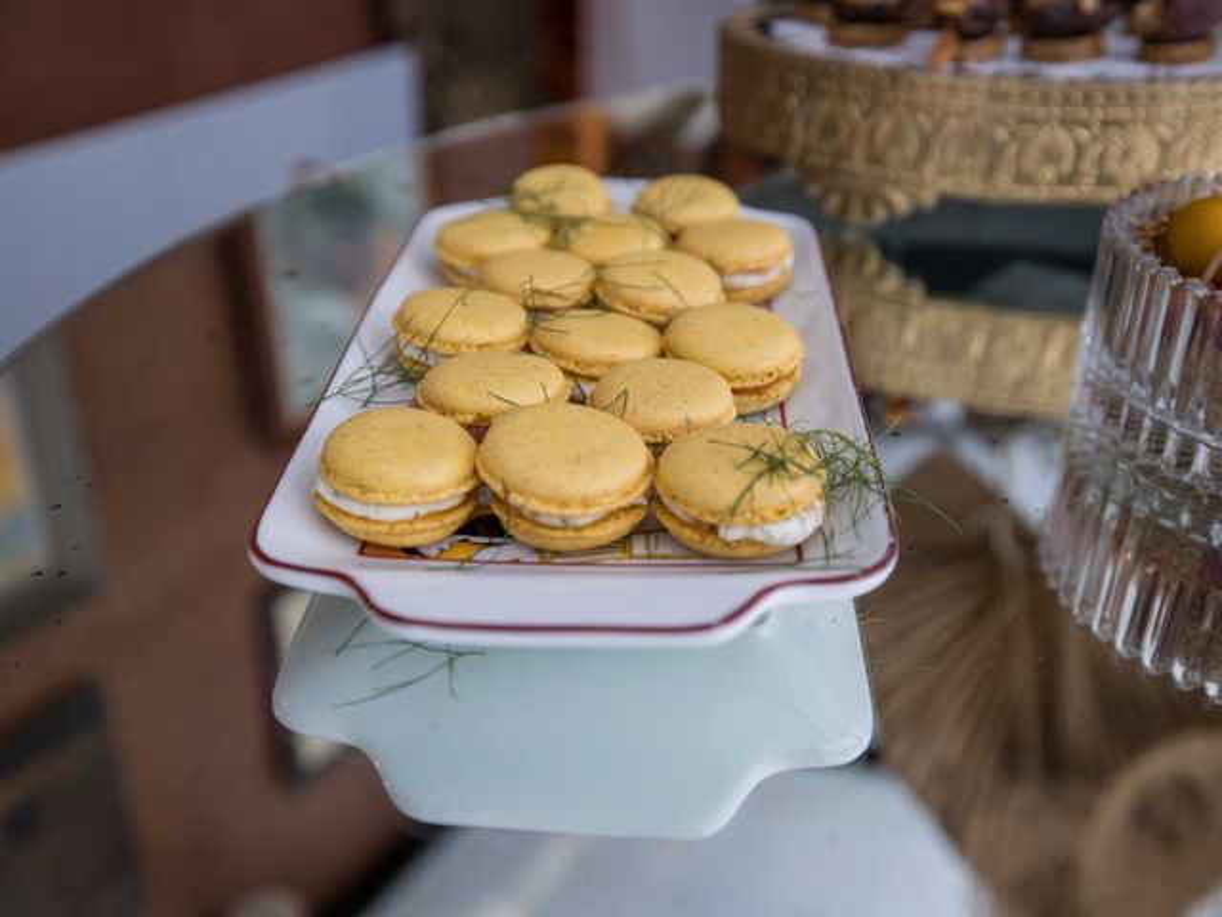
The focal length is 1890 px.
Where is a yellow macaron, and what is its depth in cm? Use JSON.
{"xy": [566, 476], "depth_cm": 49.0}
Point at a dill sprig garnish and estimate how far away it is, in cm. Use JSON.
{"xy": [831, 469], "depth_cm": 51.6}
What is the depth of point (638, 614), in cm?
46.1
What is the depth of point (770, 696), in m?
0.484
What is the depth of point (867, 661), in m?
0.495
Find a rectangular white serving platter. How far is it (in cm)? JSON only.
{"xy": [577, 581], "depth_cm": 47.7}
